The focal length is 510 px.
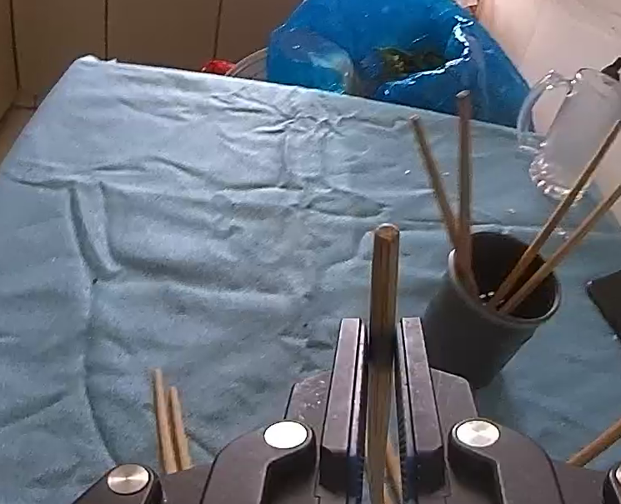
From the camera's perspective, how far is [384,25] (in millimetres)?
828

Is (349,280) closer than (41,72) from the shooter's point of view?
Yes

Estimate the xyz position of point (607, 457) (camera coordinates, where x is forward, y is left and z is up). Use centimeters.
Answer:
(34.0, -23.1, -17.4)

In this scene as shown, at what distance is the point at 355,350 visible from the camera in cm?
10.9

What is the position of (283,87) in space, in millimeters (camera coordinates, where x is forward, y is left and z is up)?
(616, 36, 203)

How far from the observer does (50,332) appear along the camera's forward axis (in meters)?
0.34

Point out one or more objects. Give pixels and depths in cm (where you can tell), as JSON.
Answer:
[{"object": "blue plastic bag", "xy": [395, 44], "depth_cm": 86.1}, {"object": "dark cup", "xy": [495, 327], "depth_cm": 30.7}, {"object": "glass mug", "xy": [578, 136]}, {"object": "wooden chopstick", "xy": [384, 277]}]

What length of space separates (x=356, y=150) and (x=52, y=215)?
32.6 centimetres

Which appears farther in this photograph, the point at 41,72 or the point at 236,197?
the point at 41,72

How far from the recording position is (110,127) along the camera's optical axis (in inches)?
19.82

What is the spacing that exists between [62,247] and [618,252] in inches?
22.85

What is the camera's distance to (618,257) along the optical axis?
51.7 centimetres

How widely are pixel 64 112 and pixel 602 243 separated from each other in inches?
24.84

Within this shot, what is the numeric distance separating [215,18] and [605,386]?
143.7 cm

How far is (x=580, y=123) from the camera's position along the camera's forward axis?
20.13 inches

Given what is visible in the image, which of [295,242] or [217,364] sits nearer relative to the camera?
[217,364]

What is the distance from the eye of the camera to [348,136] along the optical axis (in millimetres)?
571

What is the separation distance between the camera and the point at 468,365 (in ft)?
1.13
